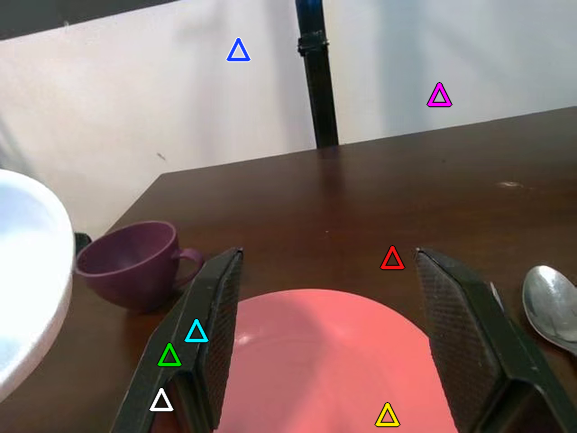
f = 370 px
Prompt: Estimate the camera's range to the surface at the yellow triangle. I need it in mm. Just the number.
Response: 206

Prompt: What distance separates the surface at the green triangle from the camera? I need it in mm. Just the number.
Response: 68

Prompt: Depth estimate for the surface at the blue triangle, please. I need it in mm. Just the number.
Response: 826

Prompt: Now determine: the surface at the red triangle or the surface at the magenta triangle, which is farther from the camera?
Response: surface at the magenta triangle

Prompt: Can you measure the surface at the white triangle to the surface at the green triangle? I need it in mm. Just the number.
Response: 8

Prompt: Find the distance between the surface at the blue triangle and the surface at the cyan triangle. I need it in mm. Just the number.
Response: 855

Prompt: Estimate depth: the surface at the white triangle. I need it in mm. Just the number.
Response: 63

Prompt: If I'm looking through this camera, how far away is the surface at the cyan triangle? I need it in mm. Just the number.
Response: 71

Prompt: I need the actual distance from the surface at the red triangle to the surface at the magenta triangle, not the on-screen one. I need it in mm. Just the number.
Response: 658

